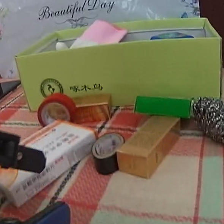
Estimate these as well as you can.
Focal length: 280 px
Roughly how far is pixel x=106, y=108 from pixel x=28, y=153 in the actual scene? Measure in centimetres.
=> 16.3 centimetres.
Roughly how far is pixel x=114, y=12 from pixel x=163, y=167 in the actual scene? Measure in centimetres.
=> 35.5 centimetres.
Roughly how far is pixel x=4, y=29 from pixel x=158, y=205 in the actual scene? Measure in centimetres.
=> 55.8 centimetres.
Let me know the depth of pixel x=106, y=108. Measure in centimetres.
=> 35.1 centimetres.
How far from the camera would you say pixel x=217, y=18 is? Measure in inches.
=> 17.9 inches.
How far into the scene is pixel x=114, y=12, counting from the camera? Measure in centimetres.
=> 51.3 centimetres.
